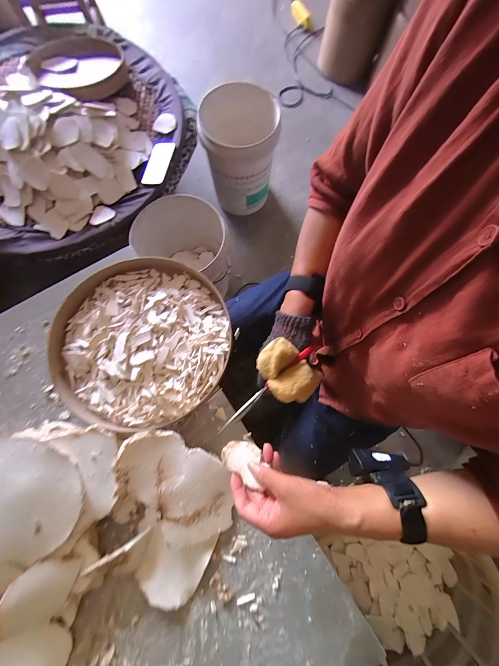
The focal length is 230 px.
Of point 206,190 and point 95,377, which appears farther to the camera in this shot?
point 206,190

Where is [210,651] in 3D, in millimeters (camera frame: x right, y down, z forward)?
(-56, 459, 339)

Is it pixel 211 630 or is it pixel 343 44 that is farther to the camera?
pixel 343 44

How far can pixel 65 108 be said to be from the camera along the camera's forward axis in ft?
2.079

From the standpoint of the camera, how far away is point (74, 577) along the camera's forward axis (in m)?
0.326

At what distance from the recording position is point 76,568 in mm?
325

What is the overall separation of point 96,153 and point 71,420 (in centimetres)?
72.7

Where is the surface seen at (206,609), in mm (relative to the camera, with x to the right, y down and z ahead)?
(-64, 415, 352)

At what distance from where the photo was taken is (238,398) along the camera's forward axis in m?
0.861

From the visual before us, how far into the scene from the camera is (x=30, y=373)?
42.3 centimetres

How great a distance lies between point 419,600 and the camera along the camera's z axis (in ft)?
2.204

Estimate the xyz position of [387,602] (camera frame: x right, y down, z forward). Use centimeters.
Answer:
(39.4, 77.2, 67.2)

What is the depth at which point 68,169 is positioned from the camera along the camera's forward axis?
65.1cm

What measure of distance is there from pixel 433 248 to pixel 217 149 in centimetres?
77.9

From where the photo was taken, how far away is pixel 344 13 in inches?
36.46

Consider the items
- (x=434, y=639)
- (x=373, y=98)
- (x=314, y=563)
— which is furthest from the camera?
(x=434, y=639)

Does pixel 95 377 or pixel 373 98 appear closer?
pixel 373 98

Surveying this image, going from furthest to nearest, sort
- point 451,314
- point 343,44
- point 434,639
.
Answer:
point 343,44 > point 434,639 > point 451,314

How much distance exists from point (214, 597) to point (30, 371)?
0.480 m

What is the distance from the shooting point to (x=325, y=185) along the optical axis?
1.030 feet

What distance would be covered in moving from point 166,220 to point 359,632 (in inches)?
39.92

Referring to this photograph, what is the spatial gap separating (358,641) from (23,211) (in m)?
1.194

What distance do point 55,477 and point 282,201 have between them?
1.176 m
